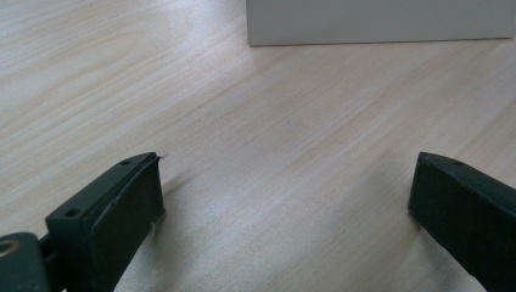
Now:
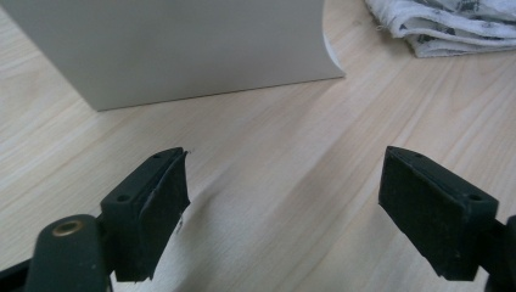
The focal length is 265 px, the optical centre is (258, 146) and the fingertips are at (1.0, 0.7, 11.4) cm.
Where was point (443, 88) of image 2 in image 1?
out of view
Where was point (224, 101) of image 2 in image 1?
[378, 51]
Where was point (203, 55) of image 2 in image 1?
out of view
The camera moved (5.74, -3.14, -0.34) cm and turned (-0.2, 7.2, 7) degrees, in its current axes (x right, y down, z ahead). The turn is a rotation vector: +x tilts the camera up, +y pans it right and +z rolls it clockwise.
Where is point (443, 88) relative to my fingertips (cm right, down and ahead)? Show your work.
Match in image 1: out of view, so can't triangulate
Estimated depth ≈ 15.6 cm
Right of the camera = (x - centre x) · depth / focal length = (443 - 258) · 15.6 / 265 = 10.9 cm
Down from the camera = (y - centre y) · depth / focal length = (88 - 146) · 15.6 / 265 = -3.4 cm
From the fingertips = (right, down, depth) - fingertips = (10.9, -3.4, 15.6) - (1.0, 0.7, 11.4) = (9.9, -4.1, 4.2) cm
Between the fingers? no
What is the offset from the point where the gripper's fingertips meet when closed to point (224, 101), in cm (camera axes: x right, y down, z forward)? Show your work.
Match in image 1: (378, 51)
Lens distortion: small
Without the rotation = (378, 51) rotated by (0.2, -7.2, -7) degrees = (328, 43)
Parallax in x = 328 - 224 = 104 px
Pixels from centre = 328 - 258 = 70 px
Depth = (focal length · move right - pixels from centre · move ahead) / parallax = (265 · 5.74 - 70 · (-0.34)) / 104 = (1521.1 - (-23.8)) / 104 = 1544.9 / 104 = 14.9 cm
Right of the camera = (x - centre x) · depth / focal length = (224 - 258) · 14.9 / 265 = -1.9 cm
Down from the camera = (y - centre y) · depth / focal length = (101 - 146) · 14.9 / 265 = -2.5 cm
From the fingertips = (right, down, depth) - fingertips = (-1.9, -2.5, 14.9) - (1.0, 0.7, 11.4) = (-2.9, -3.2, 3.5) cm
Between the fingers? no
